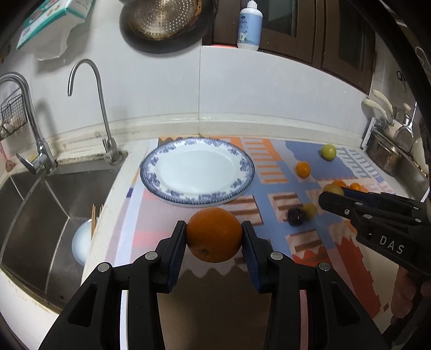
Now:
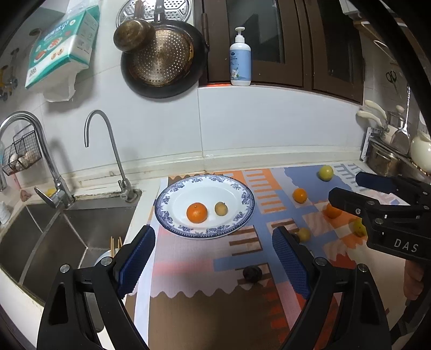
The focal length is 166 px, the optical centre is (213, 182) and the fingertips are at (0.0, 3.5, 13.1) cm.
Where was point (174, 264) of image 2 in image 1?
[159, 231]
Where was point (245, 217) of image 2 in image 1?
[244, 185]
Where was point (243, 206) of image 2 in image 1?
[242, 173]
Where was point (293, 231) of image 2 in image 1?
[297, 206]
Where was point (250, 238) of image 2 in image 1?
[249, 210]
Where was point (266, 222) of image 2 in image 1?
[266, 193]
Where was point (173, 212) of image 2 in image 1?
[160, 174]
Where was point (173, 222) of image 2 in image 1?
[161, 185]
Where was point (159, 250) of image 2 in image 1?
[142, 215]
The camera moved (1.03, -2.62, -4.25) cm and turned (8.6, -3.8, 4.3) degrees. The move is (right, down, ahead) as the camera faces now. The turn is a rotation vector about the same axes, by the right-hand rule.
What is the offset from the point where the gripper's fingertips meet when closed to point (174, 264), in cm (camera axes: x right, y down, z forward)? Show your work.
Match in image 1: (159, 231)
Lens distortion: too large to triangulate
Depth ≈ 24.0 cm
Right of the camera ≈ -6.3 cm
Down from the camera ≈ 13.2 cm
Offset = (right, down, depth) − fingertips = (-6.3, 13.2, 24.0) − (0.0, 3.5, 13.1) = (-6.3, 9.7, 10.9) cm
Would the fingertips close on that exact spot? no
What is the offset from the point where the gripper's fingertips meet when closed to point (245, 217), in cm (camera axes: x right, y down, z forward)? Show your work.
Match in image 1: (244, 185)
Lens distortion: small
With the camera's turn undone = (244, 185) rotated by (-8.6, 3.8, -4.3) degrees = (257, 208)
Parallax in x = 257 − 245 = 12 px
Pixels from centre = 257 − 213 = 44 px
Depth = (focal length × move right − pixels from centre × move ahead) / parallax = (166 × 1.03 − 44 × (-4.25)) / 12 = (170.98 − (-187)) / 12 = 357.98 / 12 = 29.8 cm
Right of the camera ≈ 5.9 cm
Down from the camera ≈ 6.5 cm
Offset = (right, down, depth) − fingertips = (5.9, 6.5, 29.8) − (0.0, 3.5, 13.1) = (5.9, 3.0, 16.7) cm
Would the fingertips close on that exact spot? no
